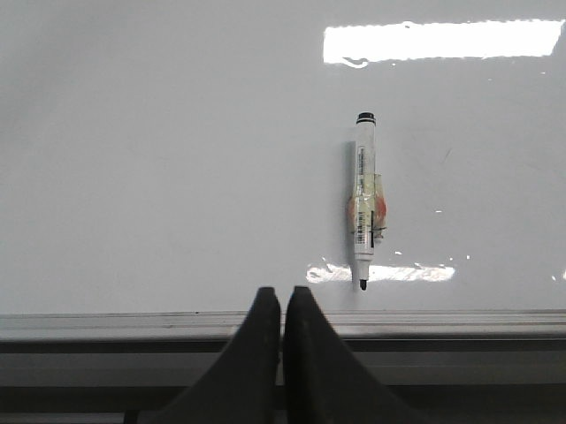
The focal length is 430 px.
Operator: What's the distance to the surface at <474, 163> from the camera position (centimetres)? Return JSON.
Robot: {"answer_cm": 36.1}
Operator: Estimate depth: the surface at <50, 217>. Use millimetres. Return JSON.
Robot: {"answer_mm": 347}
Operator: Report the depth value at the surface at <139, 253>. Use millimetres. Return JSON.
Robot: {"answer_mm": 340}
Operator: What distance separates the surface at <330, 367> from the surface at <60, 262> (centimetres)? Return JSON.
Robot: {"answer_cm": 31.8}
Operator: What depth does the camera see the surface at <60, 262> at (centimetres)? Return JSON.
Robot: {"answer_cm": 33.8}
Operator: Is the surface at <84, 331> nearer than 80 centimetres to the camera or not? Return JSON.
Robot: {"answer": true}
